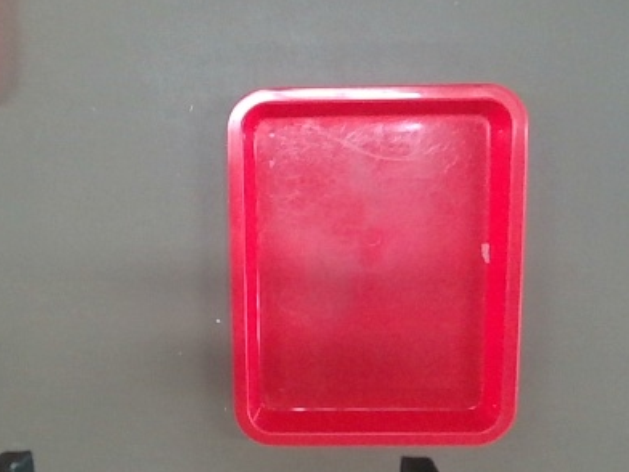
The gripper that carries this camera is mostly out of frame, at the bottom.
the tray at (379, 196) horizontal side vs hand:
right
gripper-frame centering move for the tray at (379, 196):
right: 12.3cm and up: 5.4cm
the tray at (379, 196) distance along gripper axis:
42.5cm
